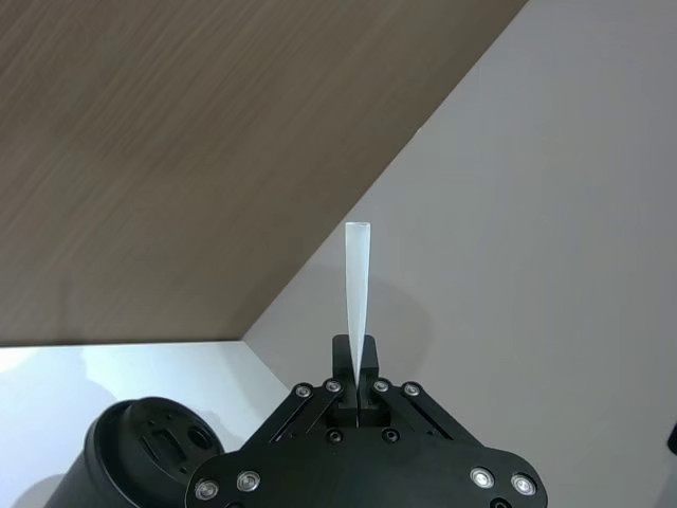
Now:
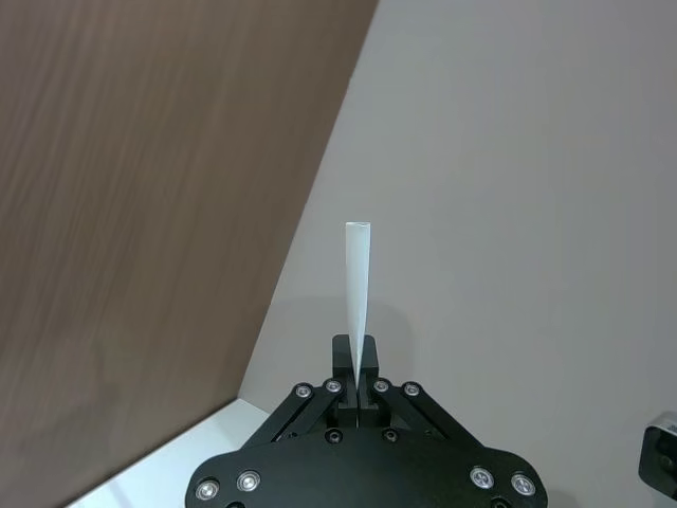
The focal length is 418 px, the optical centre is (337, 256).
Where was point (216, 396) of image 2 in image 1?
[225, 333]
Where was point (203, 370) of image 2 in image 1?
[228, 299]
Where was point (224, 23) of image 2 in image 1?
out of view
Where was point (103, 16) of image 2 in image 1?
out of view
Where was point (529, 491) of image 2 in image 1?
on the gripper
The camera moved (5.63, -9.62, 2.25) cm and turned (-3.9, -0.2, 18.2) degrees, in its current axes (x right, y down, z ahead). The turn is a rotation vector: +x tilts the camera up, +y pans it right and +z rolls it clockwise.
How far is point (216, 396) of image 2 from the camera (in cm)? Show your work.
Match in image 1: (225, 333)
Lens distortion: small
Without the rotation = (225, 333) rotated by (3.9, 0.2, -18.2) degrees = (253, 335)
Shift in y = 335 - 396 = -61 px
Pixels from centre = 335 - 256 = 79 px
Depth = (focal length * move down - pixels from centre * move ahead) / shift = (418 * (-9.62) - 79 * 2.25) / (-61) = (-4021.16 - 177.75) / (-61) = -4198.91 / (-61) = 68.8 cm
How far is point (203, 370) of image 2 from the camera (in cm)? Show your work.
Match in image 1: (228, 299)
Lens distortion: small
Without the rotation = (228, 299) rotated by (3.9, 0.2, -18.2) degrees = (245, 302)
Shift in y = 302 - 370 = -68 px
Pixels from centre = 302 - 256 = 46 px
Depth = (focal length * move down - pixels from centre * move ahead) / shift = (418 * (-9.62) - 46 * 2.25) / (-68) = (-4021.16 - 103.5) / (-68) = -4124.66 / (-68) = 60.7 cm
